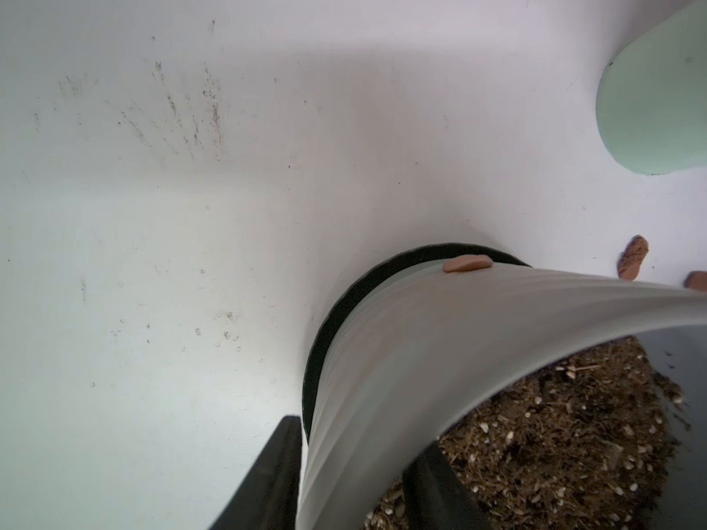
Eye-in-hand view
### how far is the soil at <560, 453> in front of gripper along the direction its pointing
3.1 centimeters.

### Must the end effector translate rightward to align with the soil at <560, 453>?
Yes.

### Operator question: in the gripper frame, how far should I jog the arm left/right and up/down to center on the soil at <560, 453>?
Right 10.5 centimeters and down 6.2 centimeters.

